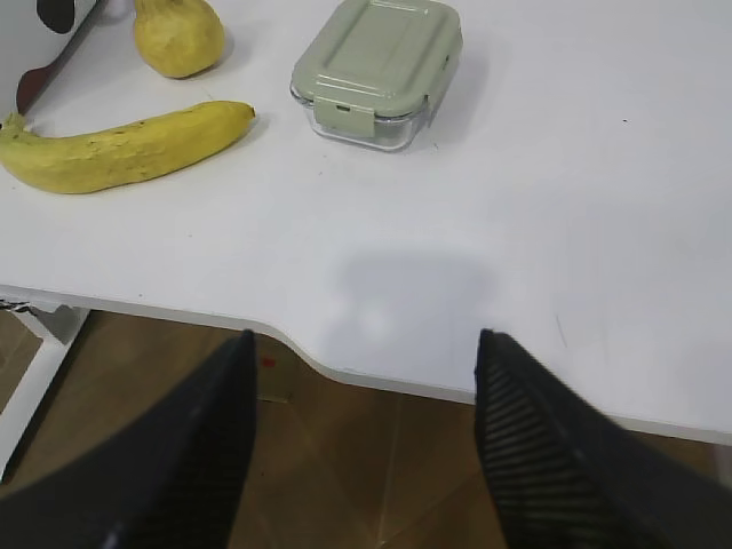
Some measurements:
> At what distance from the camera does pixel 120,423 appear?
118.9cm.
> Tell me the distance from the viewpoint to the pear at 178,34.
46.2cm.
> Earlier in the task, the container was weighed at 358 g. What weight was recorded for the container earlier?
The container was recorded at 358 g.
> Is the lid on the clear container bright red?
No, it's a pale grey-green.
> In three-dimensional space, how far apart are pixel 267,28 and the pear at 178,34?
10.8cm.
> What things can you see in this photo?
A banana, a pear, a lidded container, a white table and dark gripper fingers.
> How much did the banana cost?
Can't tell from the photo.
